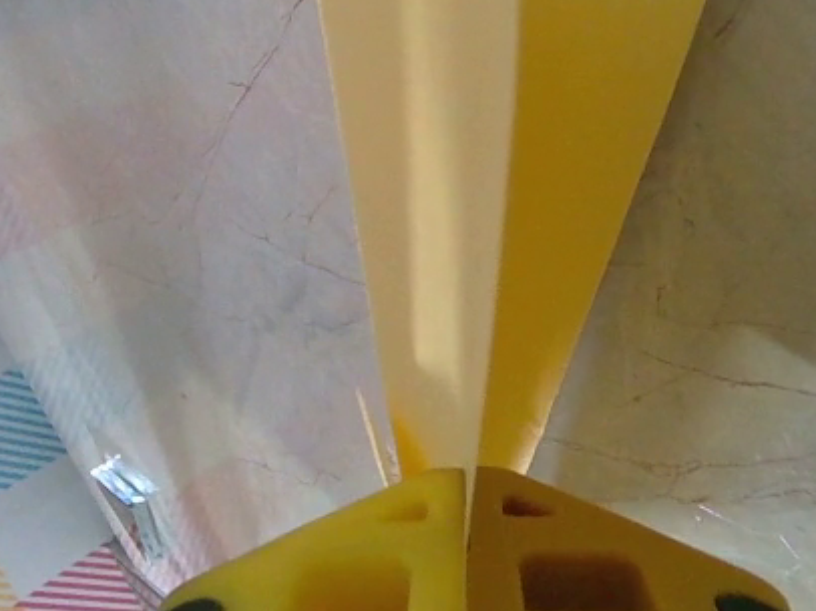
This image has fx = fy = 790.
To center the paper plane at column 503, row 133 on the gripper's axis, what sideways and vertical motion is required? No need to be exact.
4 millimeters to the right, 42 millimeters up.
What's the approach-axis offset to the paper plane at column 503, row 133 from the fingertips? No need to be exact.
14 millimeters.
